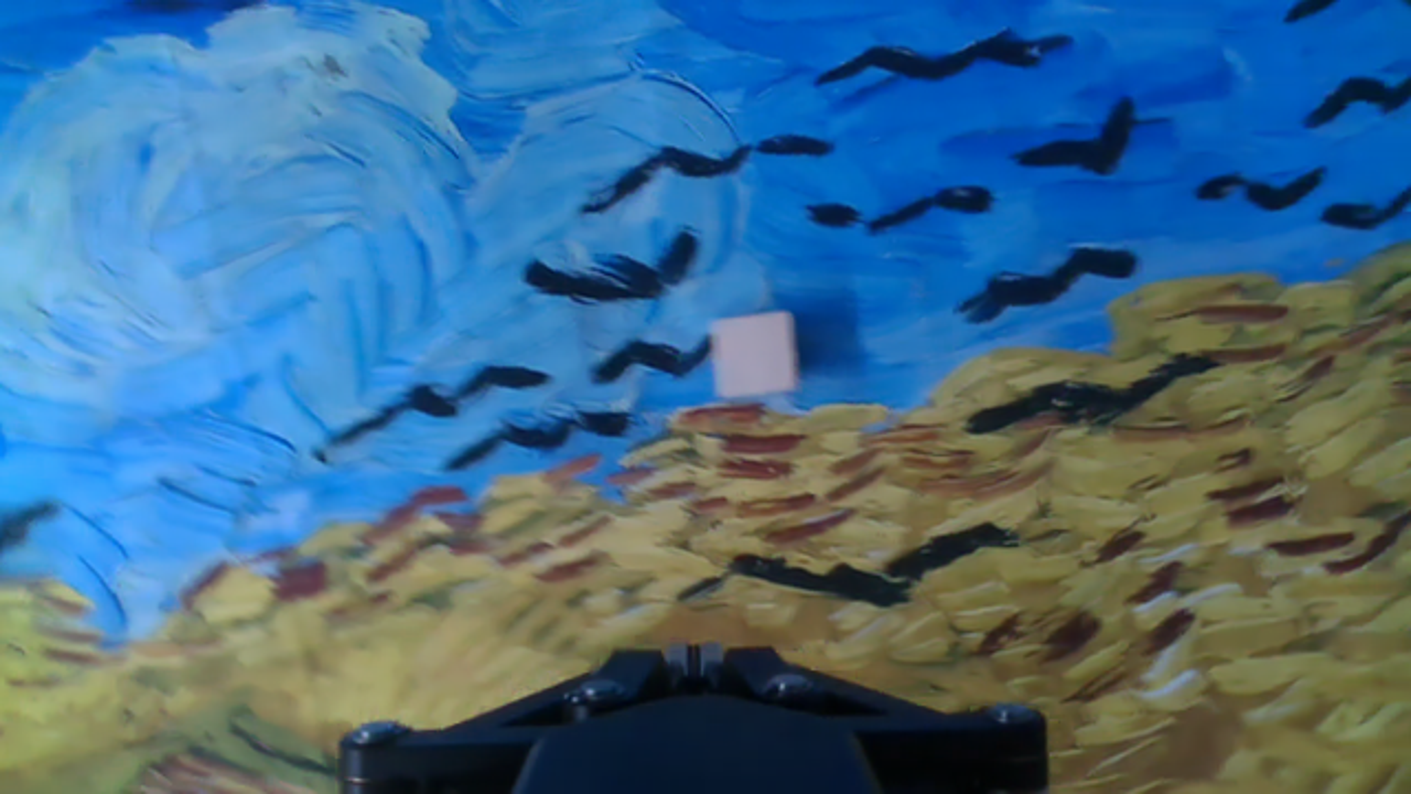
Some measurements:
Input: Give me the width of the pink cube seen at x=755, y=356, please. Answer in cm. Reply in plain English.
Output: It's about 3.1cm across.
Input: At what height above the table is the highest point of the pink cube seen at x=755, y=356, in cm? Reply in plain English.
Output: It reaches 3.0cm.
